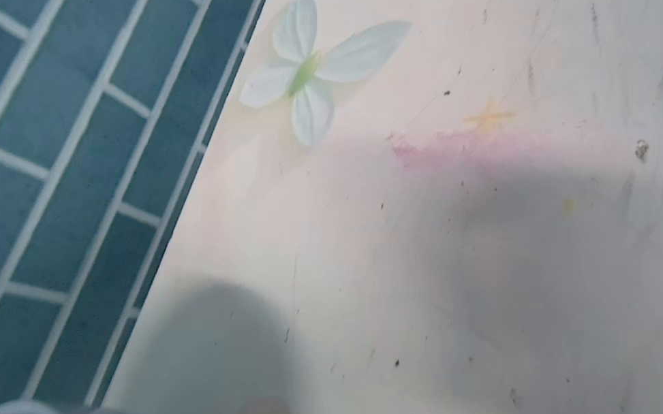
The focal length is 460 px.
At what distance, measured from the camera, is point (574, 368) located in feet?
0.516

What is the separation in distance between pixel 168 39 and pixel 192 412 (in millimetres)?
247

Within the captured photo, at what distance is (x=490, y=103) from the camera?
21.2 centimetres

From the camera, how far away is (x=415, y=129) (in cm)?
23.1

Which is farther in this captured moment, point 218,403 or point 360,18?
point 360,18

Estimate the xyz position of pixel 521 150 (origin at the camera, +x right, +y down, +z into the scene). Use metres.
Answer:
(0.087, -0.023, 0.196)

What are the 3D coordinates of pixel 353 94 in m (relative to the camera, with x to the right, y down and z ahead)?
(0.014, -0.061, 0.261)

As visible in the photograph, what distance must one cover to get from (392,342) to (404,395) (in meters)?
0.021

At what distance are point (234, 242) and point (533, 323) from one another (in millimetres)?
169

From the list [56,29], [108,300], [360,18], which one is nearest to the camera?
[360,18]

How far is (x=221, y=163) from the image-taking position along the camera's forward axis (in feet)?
0.986

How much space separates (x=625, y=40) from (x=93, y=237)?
0.340 metres

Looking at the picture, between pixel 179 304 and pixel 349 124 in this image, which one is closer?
pixel 349 124

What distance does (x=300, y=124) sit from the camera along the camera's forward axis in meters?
0.276

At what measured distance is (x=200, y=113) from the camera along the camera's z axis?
38.6 centimetres

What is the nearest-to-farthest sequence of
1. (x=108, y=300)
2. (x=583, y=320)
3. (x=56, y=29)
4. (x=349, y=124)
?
(x=583, y=320) < (x=349, y=124) < (x=56, y=29) < (x=108, y=300)

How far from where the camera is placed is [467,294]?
0.188m

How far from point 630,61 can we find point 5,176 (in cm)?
34.4

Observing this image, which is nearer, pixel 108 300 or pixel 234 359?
pixel 234 359

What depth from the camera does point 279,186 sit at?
26.8cm

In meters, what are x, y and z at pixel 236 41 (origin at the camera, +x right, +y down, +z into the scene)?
(-0.080, -0.134, 0.404)

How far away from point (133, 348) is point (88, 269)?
8.1 cm

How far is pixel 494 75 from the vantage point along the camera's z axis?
21.5 cm
